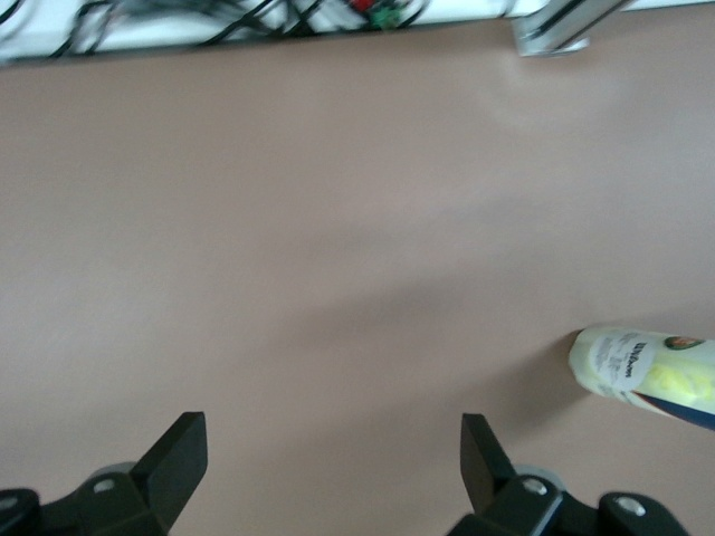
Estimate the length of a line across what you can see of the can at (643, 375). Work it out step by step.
Real size ≈ 7.0 cm
Endpoints: (639, 406), (651, 332)
Apparent size = sqrt((651 - 639)^2 + (406 - 332)^2) = 75 px
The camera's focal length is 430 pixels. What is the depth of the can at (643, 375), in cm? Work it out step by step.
Depth = focal length * real size / apparent size = 430 * 7.0 / 75 = 40.1 cm
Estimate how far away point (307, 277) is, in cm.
40.8
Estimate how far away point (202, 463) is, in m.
0.149
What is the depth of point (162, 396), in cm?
37.4
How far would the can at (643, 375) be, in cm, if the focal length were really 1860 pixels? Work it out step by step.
Depth = focal length * real size / apparent size = 1860 * 7.0 / 75 = 173.6 cm
